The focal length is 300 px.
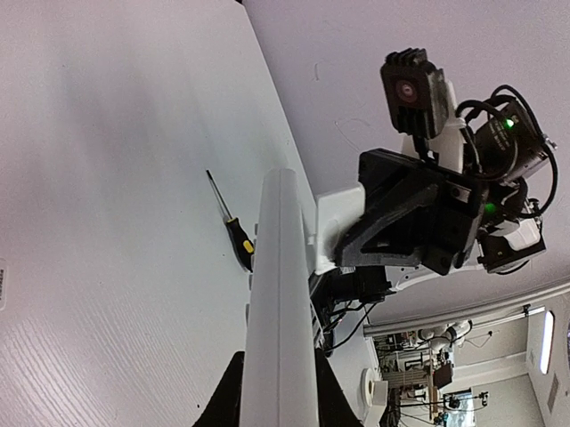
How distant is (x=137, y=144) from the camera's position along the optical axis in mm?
308

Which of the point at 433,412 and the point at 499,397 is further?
the point at 499,397

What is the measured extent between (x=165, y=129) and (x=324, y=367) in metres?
0.346

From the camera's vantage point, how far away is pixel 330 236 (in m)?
0.161

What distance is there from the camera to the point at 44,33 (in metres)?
0.208

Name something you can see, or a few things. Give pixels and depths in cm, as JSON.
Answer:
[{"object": "remote", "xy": [280, 302], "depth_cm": 7.6}]

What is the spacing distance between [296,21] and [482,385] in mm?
6616

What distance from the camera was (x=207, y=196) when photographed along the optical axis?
399mm

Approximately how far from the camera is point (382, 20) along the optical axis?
0.636m

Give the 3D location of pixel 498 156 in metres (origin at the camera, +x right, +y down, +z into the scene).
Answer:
(0.183, -0.043, 0.203)

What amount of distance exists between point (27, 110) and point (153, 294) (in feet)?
0.699

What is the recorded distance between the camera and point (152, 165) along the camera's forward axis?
0.321m

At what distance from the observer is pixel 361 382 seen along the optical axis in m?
0.728

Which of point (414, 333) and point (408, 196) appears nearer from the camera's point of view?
point (408, 196)

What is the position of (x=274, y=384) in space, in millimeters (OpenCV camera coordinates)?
(0, 37, 57)

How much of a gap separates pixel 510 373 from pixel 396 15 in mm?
6584

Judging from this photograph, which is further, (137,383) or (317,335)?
(317,335)

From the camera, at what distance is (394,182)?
20.0cm
